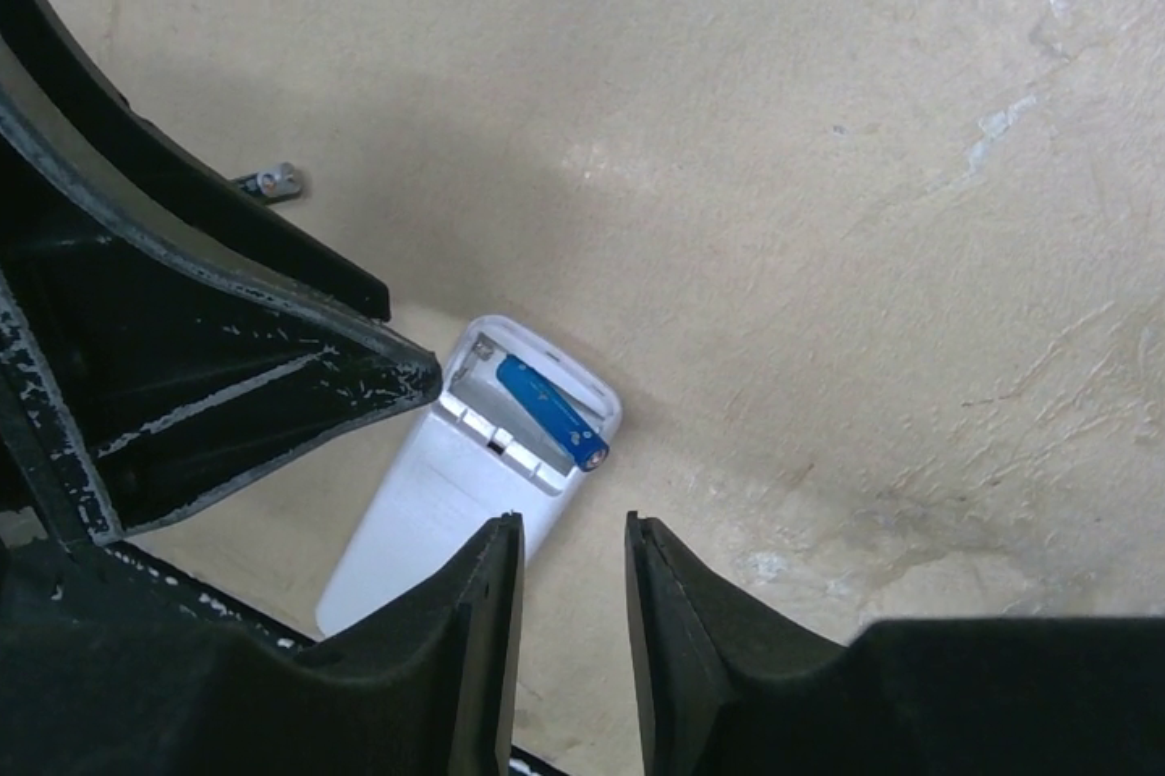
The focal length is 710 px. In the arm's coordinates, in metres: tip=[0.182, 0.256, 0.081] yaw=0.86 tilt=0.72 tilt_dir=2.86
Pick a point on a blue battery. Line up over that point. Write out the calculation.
Blue battery: at (526, 383)
Going straight down, the gripper lands at: (654, 447)
Error right in the picture ≈ -0.033 m
Error up in the picture ≈ 0.020 m
Picture right, in the arm's axes = (cos(yaw), sin(yaw)) = (cos(0.86), sin(0.86)) = (0.652, 0.758)
Picture up, in the arm's axes = (-sin(yaw), cos(yaw)) = (-0.758, 0.652)
Move = error right × picture right + error up × picture up = -0.033 × (0.652, 0.758) + 0.020 × (-0.758, 0.652) = (-0.037, -0.012) m
New position = tip + move = (0.182, 0.256) + (-0.037, -0.012) = (0.145, 0.244) m
Length of the move = √((-0.037)² + (-0.012)²) = 0.039 m
Lined up before moving (within 0.02 m)? 0.039 ≥ 0.02, so no
